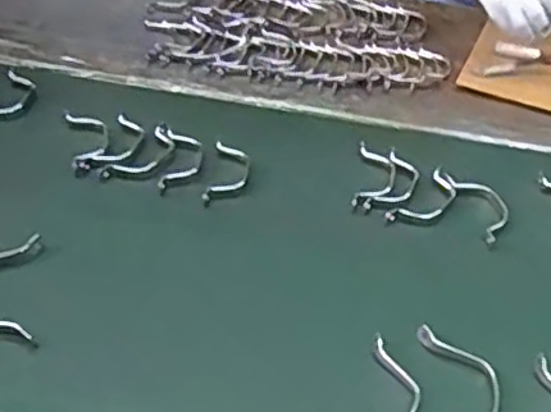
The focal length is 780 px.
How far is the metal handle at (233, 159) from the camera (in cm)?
85.4
